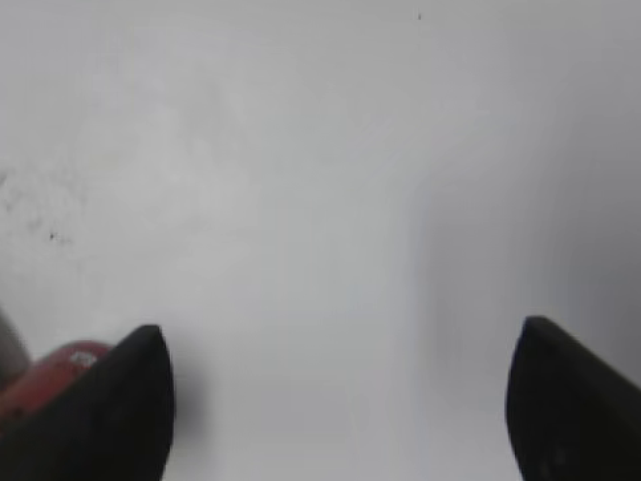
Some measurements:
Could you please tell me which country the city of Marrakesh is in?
Morocco

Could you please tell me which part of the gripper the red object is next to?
The red object is next to the gripper's left finger.

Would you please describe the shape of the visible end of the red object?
The visible end of the red object is rounded.

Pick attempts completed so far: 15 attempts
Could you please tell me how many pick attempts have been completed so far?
So far, 15 attempts have been completed.

How far into the scene is the spot at (372, 384), counting from the camera? Report lengths in centimeters.
34.5 cm

Please give distance of the can seen at (0, 412) from the spot at (7, 262). Report lengths in centimeters.
10.8 cm

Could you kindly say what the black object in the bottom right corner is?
A gripper finger

